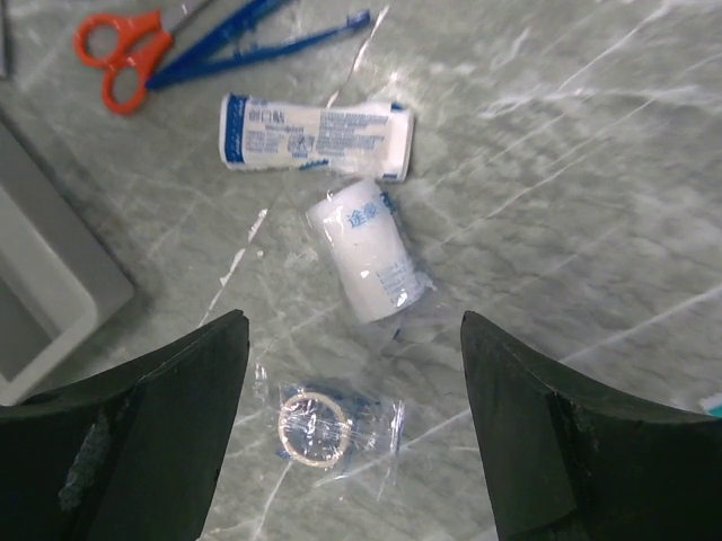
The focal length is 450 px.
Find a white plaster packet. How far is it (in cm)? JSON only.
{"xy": [364, 138], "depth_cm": 18.5}
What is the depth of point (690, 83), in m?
0.168
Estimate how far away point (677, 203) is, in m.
0.176
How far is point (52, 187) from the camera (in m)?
0.227
